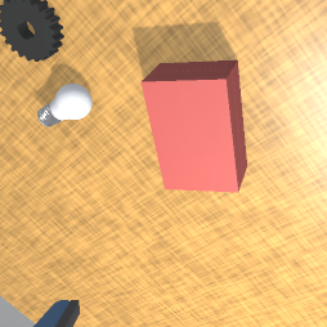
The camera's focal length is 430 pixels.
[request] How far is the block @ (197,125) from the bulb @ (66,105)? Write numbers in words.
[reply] one hundred eight millimetres
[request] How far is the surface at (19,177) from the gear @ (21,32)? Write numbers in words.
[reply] one hundred fifty-six millimetres
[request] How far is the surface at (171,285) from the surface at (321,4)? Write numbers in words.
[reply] three hundred fourteen millimetres
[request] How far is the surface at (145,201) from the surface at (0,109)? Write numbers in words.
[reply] one hundred fifty-three millimetres
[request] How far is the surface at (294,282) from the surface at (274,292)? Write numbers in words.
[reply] twenty-six millimetres
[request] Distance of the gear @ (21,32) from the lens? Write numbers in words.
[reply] three hundred forty-two millimetres
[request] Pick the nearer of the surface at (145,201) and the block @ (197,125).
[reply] the block @ (197,125)
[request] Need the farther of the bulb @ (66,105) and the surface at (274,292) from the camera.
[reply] the surface at (274,292)
